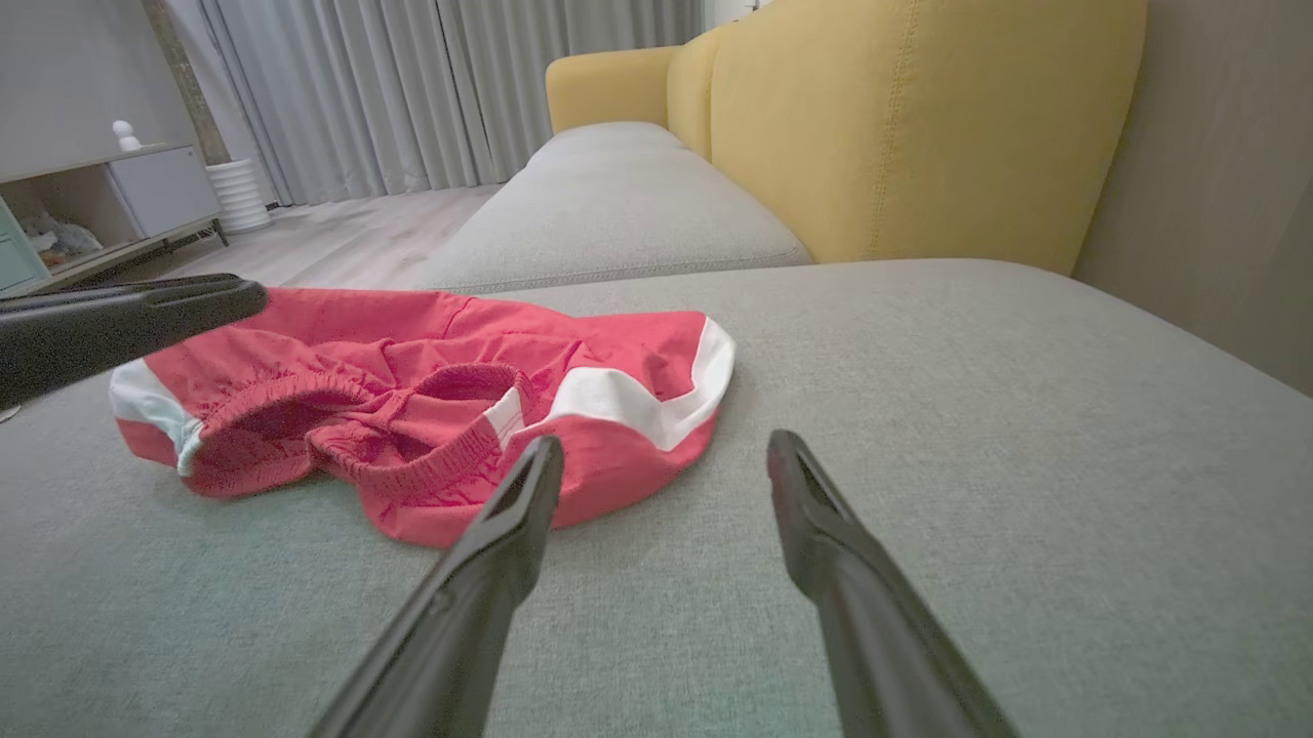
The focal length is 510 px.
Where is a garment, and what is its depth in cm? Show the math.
Location: (340, 372)
Endpoints: (111, 392), (709, 440)
Size in the image = √((709 - 111)² + (440 - 392)²) = 600 px
Real size ≈ 29.7 cm
Depth = focal length · real size / size in the image = 510 · 29.7 / 600 = 25.2 cm
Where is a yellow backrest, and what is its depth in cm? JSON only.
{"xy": [918, 116], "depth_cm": 53.2}
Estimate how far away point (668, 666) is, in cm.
17.2
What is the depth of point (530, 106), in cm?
332.7
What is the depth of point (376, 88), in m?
3.201
